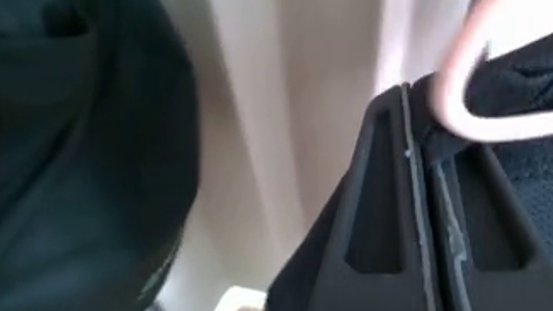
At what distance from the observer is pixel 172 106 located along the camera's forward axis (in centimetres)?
49.0

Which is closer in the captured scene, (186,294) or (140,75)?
(140,75)

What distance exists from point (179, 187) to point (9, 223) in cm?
15.3

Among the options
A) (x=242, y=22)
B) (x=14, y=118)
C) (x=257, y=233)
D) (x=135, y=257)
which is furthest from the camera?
(x=257, y=233)

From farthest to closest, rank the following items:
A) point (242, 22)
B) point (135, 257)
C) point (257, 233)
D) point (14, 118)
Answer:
point (257, 233) > point (242, 22) > point (135, 257) > point (14, 118)

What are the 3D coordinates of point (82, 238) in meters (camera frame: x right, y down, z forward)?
(-0.133, 0.058, 0.424)

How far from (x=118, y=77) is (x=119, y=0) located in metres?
0.059

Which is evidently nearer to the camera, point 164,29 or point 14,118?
point 14,118

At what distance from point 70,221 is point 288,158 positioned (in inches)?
17.03

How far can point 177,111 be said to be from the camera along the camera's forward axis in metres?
0.495

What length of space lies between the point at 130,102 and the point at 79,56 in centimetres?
9.8

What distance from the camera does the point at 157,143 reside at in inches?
19.11

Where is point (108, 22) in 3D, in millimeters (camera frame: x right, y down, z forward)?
(-126, -103, 450)

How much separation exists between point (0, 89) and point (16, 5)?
0.051 m

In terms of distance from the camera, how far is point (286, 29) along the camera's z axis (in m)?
0.617

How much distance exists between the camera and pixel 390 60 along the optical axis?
0.723m

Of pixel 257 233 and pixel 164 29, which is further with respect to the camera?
pixel 257 233

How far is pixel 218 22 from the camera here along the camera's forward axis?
581 millimetres

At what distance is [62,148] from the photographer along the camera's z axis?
0.405 meters

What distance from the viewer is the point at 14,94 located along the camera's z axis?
346mm

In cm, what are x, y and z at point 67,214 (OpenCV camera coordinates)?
(-14.2, 4.1, 41.8)

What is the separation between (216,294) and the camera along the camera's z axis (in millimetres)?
1060

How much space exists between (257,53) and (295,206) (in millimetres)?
358
